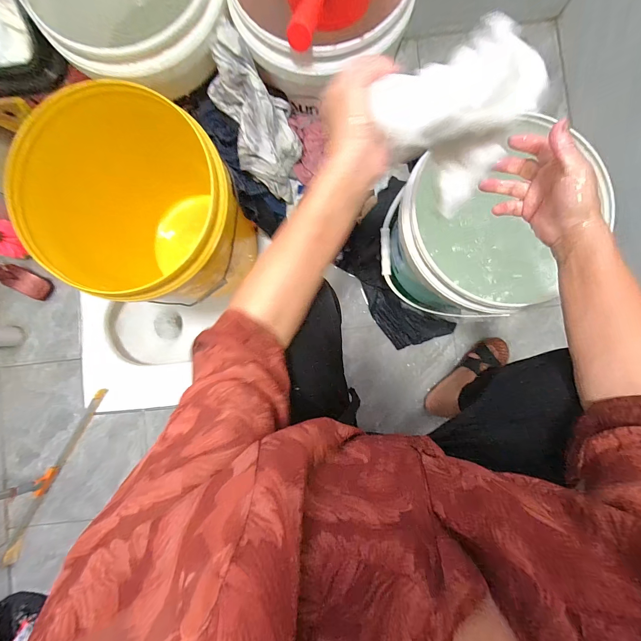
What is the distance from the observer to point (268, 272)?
280 mm

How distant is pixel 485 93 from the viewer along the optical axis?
0.26 metres

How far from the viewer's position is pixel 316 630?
130mm

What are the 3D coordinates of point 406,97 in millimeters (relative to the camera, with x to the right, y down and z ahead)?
(73, -190, 257)

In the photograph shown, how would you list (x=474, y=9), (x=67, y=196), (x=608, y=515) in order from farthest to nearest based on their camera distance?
(x=474, y=9), (x=67, y=196), (x=608, y=515)

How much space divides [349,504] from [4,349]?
975 millimetres

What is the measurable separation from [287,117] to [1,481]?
1096 millimetres

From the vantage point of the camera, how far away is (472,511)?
21.5cm

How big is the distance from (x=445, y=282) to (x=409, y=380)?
376 mm

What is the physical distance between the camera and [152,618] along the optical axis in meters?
0.11

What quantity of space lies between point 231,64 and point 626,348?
65.2cm

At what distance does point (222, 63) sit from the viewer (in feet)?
1.60

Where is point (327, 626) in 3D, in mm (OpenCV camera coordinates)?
(3, 133, 133)

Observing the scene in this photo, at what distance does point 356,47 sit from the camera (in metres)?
0.45

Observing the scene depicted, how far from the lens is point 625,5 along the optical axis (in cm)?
59.6

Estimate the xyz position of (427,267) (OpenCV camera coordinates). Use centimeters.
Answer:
(16.1, -8.0, 45.5)

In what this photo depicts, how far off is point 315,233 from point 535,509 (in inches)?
11.05

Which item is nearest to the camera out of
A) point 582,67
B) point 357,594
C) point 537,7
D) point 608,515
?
point 357,594

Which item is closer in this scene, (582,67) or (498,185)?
(498,185)

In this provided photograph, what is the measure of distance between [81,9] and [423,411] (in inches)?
40.40

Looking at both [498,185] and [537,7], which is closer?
[498,185]

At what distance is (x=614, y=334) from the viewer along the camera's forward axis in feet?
0.99
